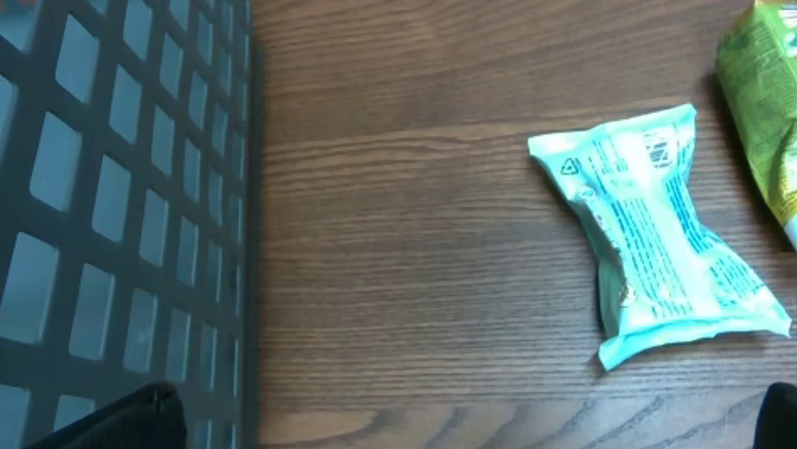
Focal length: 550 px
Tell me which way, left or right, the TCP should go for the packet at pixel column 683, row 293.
right

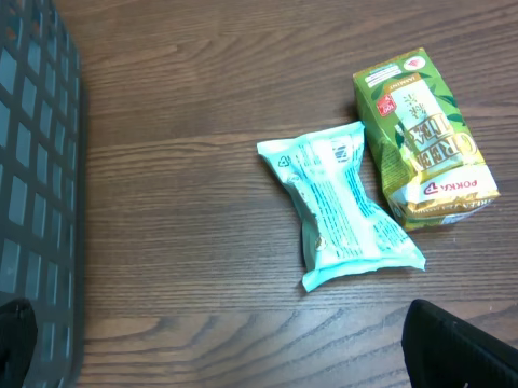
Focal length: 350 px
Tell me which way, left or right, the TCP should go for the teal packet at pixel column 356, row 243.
right

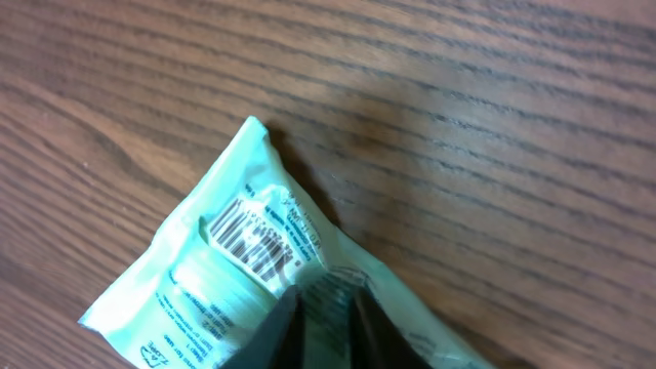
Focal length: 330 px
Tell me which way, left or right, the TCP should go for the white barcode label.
left

